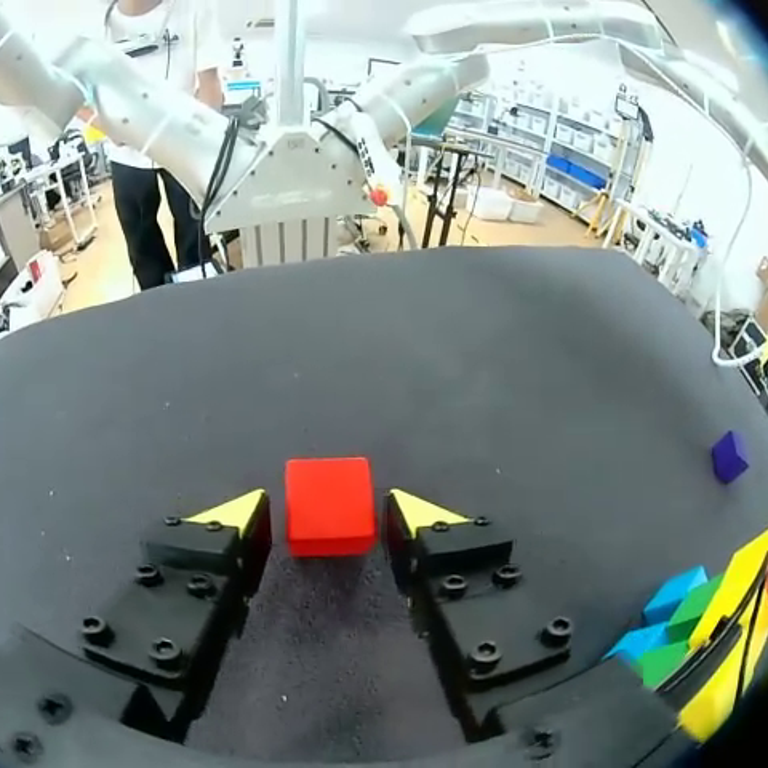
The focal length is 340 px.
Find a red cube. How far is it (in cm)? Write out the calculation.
Position in the image: (332, 503)
Edge pixels: (287, 509), (374, 505)
Apparent size = √((374 − 287)² + (509 − 505)²) = 87 px
Physical size ≈ 2.8 cm
Distance = focal length × physical size ÷ apparent size = 340 × 2.8 ÷ 87 = 10.9 cm
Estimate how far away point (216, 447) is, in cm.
15.0
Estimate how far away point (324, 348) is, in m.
0.199
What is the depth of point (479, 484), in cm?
14.3
